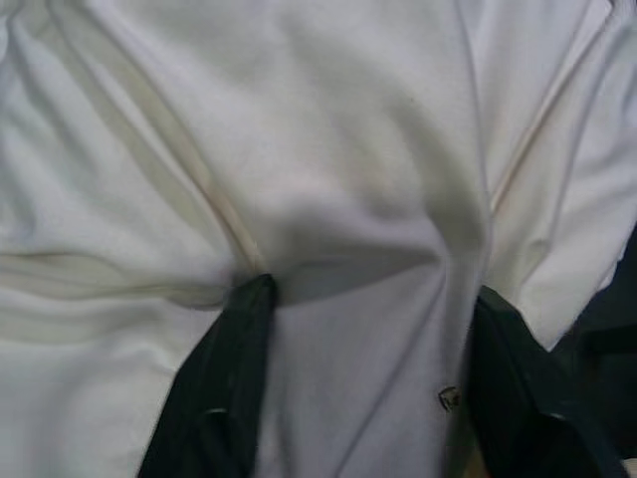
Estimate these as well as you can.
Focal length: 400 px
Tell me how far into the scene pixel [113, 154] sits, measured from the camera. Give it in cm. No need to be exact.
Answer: 9 cm
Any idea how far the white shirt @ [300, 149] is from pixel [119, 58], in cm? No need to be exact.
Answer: 5 cm
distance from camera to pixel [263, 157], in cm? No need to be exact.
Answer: 9 cm
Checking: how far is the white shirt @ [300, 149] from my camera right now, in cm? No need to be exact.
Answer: 9 cm
